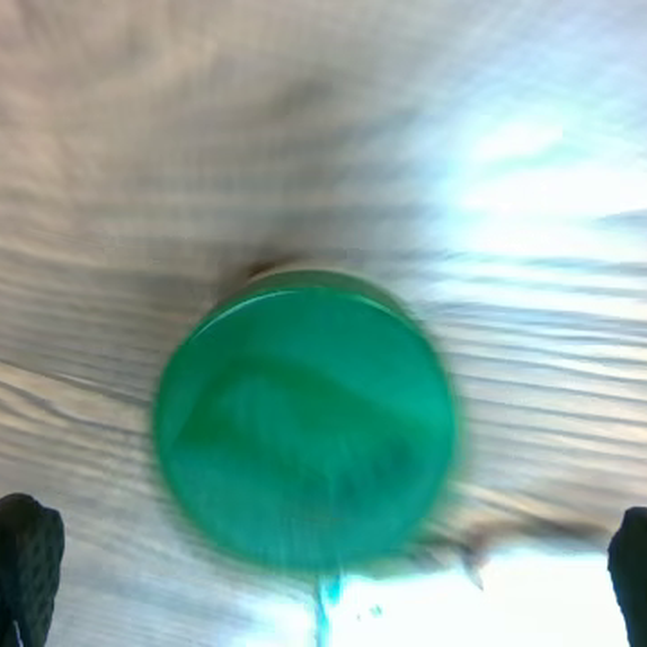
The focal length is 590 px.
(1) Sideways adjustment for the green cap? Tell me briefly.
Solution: 0.5cm to the left.
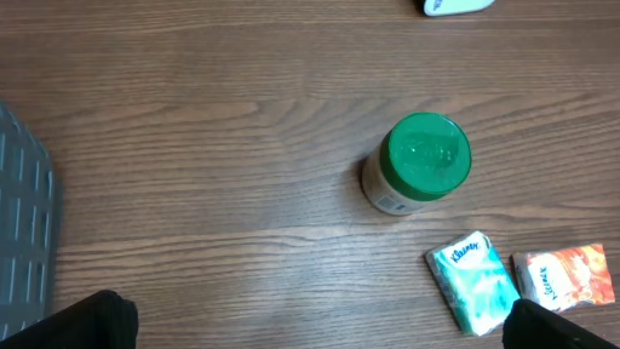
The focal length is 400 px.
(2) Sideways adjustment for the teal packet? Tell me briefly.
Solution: 13.1cm to the right.
